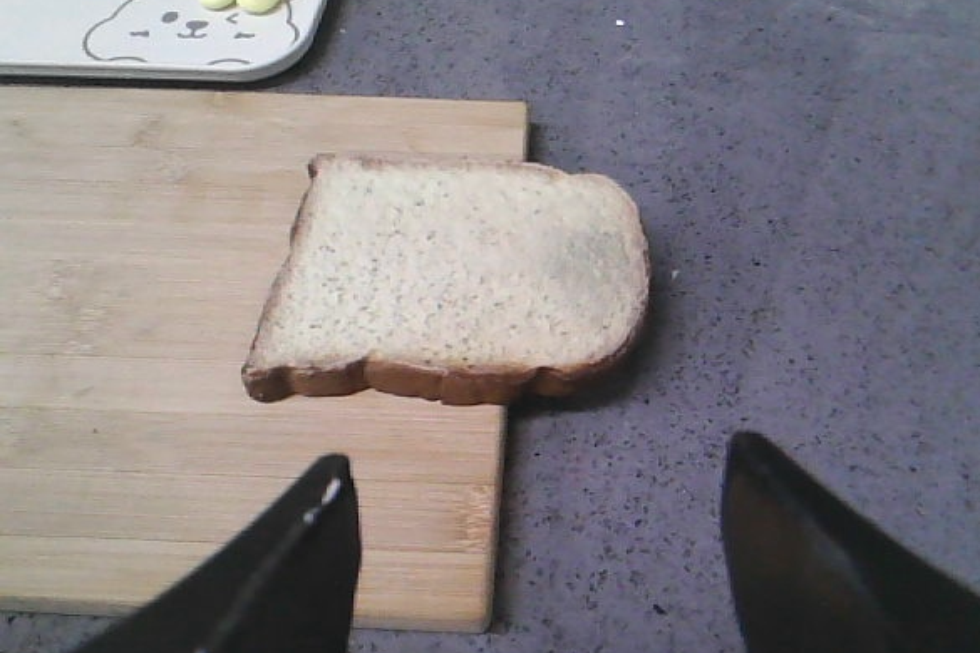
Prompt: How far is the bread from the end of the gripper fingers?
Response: About 7.5in.

